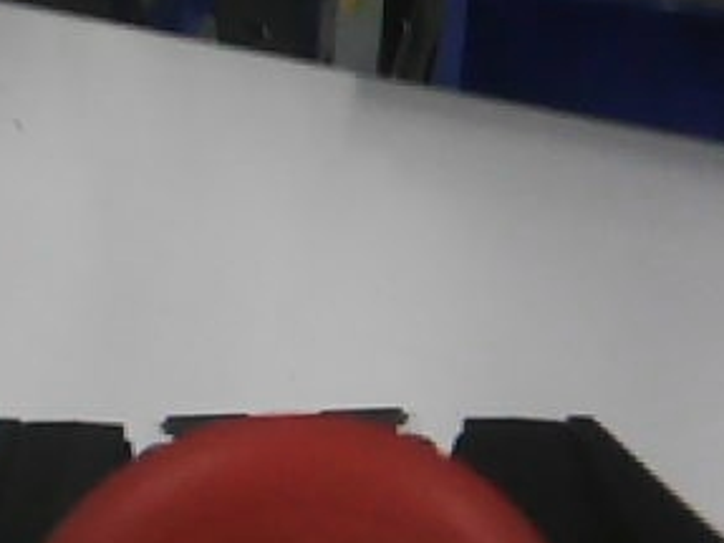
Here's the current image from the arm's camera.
### depth from camera for the spot at column 248, row 319
(Unit: inches) Leave out the unit.
17.1

### depth from camera for the spot at column 518, row 347
(Unit: inches) Leave out the unit.
17.1

### depth from camera for the spot at column 566, row 200
(Unit: inches) Leave out the unit.
19.0

### depth from camera for the spot at column 430, row 223
(Unit: inches) Leave out the unit.
18.5

### depth from camera for the spot at column 278, row 175
(Unit: inches) Leave out the unit.
18.9

